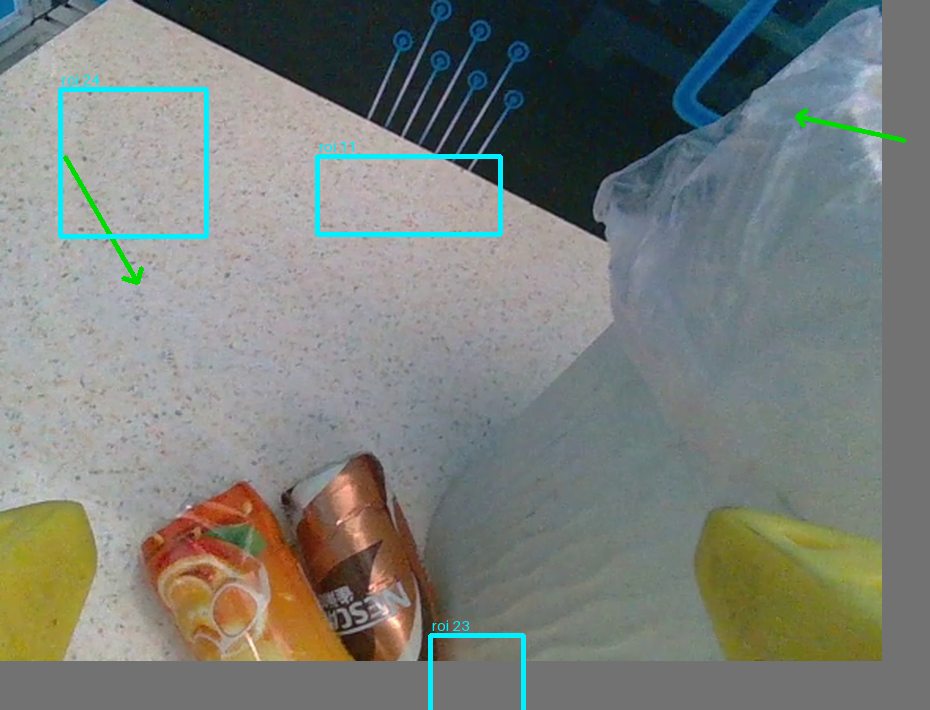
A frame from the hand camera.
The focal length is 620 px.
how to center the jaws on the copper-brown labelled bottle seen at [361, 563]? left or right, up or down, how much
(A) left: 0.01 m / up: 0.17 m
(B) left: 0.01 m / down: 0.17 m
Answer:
B
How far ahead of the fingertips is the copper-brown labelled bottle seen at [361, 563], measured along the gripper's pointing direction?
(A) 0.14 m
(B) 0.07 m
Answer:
A
